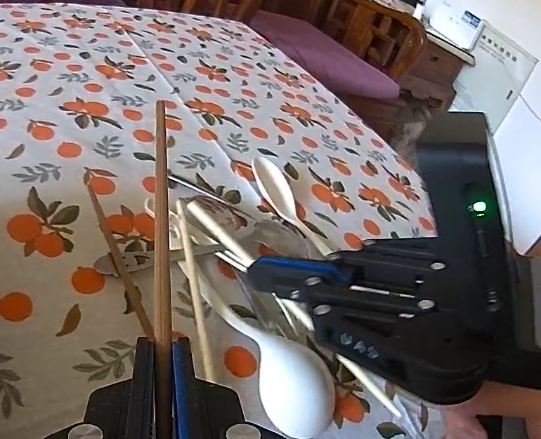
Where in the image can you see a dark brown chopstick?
(160,215)

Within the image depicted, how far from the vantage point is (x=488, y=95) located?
168.5 centimetres

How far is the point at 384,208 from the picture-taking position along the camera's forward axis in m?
0.470

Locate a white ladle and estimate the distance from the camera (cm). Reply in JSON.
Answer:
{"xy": [287, 384], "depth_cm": 23.1}

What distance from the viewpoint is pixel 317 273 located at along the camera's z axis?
0.243 meters

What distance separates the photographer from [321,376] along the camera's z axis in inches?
9.49

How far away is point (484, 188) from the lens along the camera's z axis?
144 millimetres

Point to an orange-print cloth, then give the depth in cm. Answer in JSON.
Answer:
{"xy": [24, 74], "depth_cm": 39.5}

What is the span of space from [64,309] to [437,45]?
5.639 ft

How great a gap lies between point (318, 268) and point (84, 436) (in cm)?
19.0

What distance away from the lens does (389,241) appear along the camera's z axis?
0.882 ft

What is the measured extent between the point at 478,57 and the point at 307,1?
79.5cm

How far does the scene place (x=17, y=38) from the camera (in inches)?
17.86

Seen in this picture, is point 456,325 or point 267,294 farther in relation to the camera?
point 267,294

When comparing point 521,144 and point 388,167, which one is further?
point 521,144

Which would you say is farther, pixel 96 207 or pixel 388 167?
pixel 388 167

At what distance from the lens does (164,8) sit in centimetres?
93.6

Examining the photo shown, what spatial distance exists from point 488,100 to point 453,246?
6.107 ft

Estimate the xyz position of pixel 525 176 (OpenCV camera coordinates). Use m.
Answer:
(1.110, -0.192, 1.613)

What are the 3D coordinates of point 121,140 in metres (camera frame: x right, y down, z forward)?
(-0.132, -0.073, 0.368)
